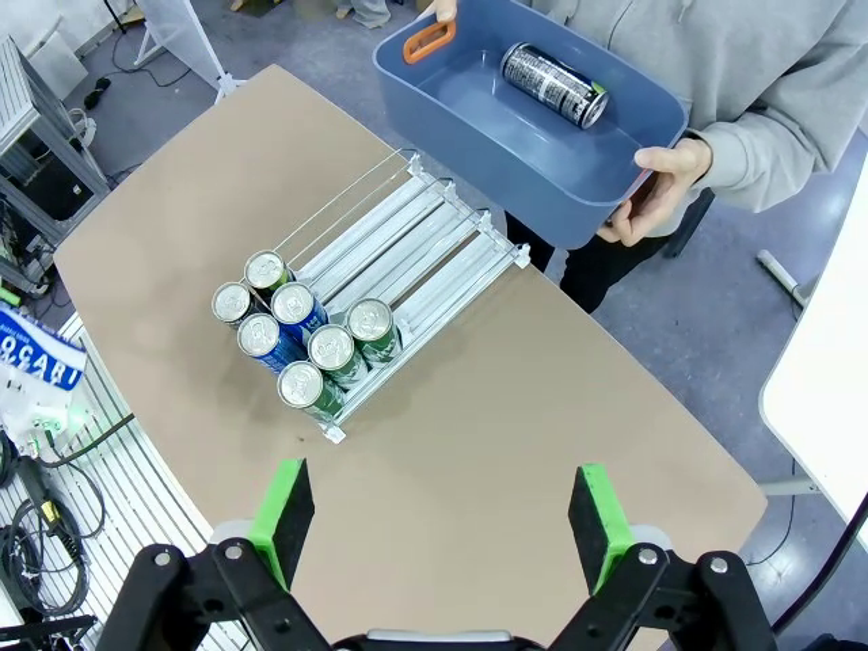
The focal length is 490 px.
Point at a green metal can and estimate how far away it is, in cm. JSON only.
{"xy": [332, 351], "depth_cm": 52.6}
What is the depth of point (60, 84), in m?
1.954
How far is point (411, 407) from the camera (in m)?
0.647
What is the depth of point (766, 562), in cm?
132.6
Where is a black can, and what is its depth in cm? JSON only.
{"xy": [529, 68], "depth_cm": 50.1}
